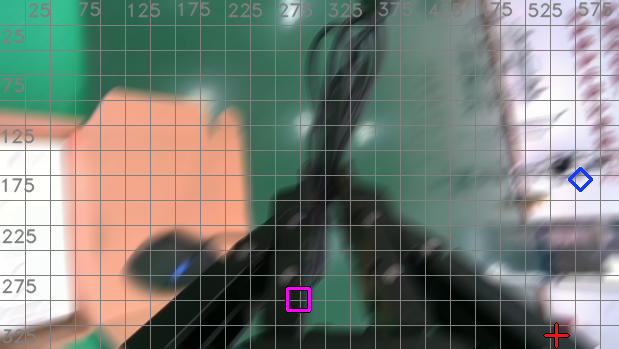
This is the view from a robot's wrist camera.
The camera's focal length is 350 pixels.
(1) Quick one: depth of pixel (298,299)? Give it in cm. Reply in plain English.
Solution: The camera is 8.1 cm from pixel (298,299).
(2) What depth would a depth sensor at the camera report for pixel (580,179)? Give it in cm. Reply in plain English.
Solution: Maybe 350.7 cm.
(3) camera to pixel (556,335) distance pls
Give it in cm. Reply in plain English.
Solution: Around 7.2 cm.
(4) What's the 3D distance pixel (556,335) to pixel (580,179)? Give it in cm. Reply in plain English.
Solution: Estimated: 435.2 cm.
